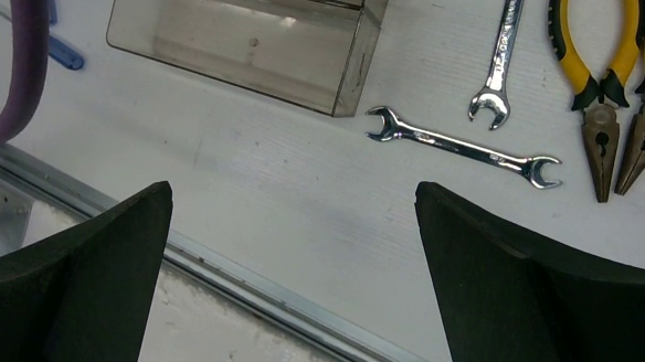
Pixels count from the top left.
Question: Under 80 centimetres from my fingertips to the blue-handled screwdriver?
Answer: Yes

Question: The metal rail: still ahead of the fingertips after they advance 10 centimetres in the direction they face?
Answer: No

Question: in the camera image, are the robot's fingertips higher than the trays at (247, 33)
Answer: No

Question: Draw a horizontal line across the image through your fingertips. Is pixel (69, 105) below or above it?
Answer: Above

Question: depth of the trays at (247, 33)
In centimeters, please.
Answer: Approximately 39.9 centimetres

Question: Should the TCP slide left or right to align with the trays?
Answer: Left

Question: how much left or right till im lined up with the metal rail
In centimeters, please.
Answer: 2.2 centimetres left

